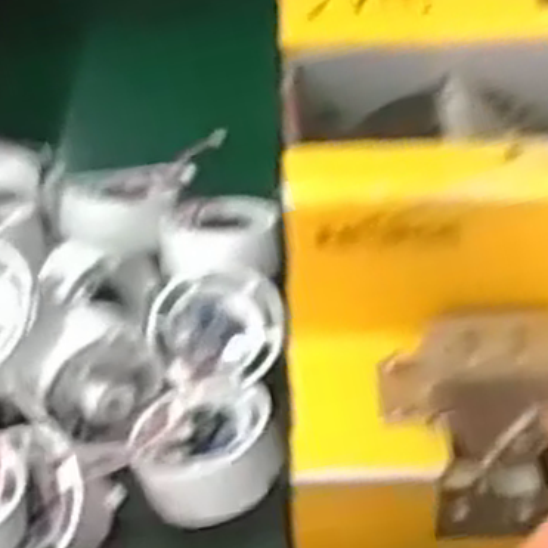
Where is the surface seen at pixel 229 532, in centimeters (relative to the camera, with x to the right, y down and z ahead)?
(-1.8, 10.6, 47.0)

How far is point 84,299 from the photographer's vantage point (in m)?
0.447

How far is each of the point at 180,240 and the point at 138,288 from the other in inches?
1.70

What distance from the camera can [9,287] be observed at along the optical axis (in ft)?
1.406

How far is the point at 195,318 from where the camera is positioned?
1.549 ft

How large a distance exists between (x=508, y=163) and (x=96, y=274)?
0.590 ft

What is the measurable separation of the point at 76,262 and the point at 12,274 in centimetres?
3.6

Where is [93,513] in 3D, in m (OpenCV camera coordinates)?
(-0.065, 0.086, 0.408)

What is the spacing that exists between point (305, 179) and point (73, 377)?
0.453 feet

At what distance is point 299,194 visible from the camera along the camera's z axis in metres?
0.353

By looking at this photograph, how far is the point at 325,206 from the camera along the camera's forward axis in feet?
1.160

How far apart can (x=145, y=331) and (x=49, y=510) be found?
0.293 ft

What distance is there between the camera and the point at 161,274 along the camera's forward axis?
0.502 m

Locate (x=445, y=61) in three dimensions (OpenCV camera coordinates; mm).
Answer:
(60, -75, 418)

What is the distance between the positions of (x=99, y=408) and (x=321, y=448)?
106 millimetres

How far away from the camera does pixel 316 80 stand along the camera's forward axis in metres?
0.411

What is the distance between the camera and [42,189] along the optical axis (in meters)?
0.527

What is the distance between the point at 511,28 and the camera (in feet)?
1.368
